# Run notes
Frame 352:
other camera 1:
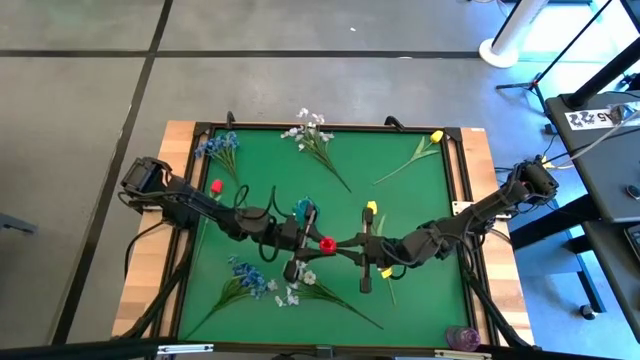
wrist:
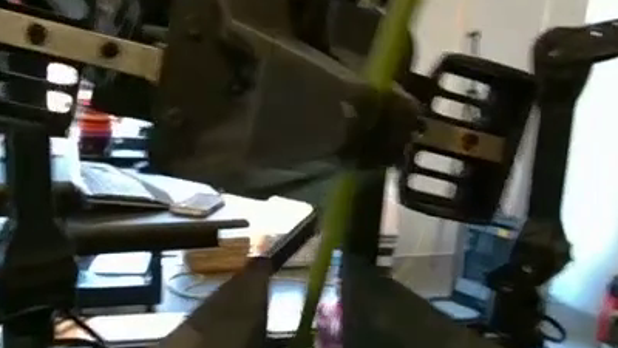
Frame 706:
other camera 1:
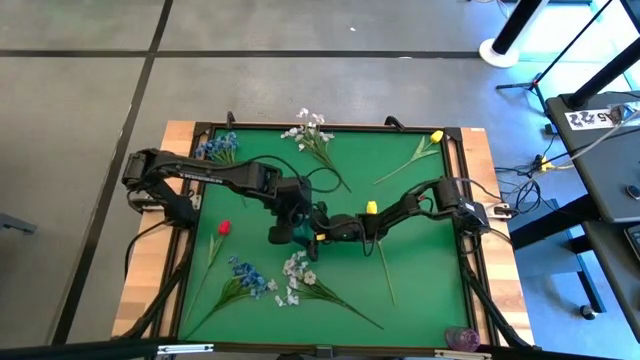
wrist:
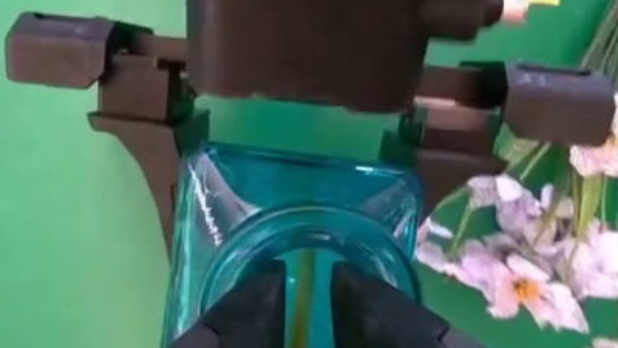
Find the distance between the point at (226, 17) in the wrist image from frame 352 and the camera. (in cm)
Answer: Somewhere near 13.4 centimeters.
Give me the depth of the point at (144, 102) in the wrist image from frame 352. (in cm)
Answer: 14.7 centimeters, roughly.
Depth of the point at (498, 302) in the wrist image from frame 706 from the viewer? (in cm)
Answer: The camera is 24.0 centimeters from the point at (498, 302) in the wrist image from frame 706.
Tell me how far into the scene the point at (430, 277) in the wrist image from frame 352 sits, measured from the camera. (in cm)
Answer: Estimated at 354.5 centimeters.
